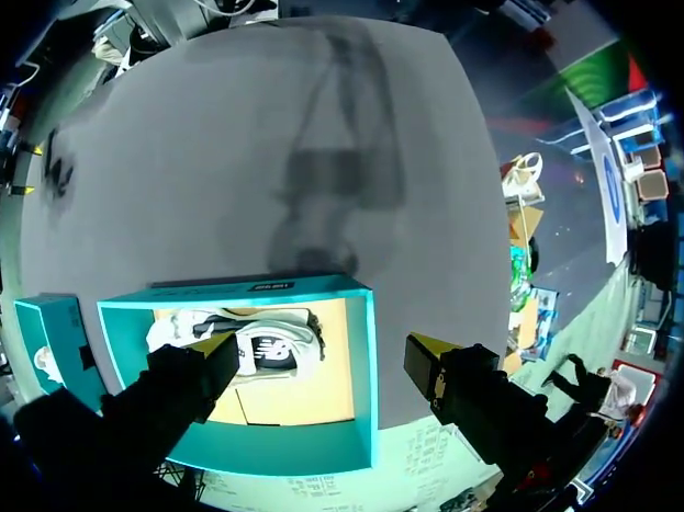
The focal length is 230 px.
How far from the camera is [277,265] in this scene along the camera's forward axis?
35.2cm

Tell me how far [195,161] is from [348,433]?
558mm

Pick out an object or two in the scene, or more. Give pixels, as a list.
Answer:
- white shoe (264, 340)

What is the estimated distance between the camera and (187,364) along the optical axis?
0.206ft

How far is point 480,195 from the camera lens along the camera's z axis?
40.6 centimetres

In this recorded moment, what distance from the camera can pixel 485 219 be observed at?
409 millimetres

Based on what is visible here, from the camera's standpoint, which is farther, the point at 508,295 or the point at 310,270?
the point at 508,295

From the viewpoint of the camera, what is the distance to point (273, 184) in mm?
347

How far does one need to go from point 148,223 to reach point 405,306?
0.490m

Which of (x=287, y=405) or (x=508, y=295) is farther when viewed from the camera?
(x=508, y=295)

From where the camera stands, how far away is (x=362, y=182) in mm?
368

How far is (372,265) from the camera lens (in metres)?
0.374

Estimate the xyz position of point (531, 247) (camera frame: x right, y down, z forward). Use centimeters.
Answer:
(88.9, -3.8, 81.7)

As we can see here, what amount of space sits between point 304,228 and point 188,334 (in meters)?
0.240

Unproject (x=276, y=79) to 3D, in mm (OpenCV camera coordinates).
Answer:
(-122, -338, 336)

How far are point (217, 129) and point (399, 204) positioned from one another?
349mm

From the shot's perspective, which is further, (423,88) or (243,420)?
(423,88)

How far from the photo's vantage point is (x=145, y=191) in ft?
1.012
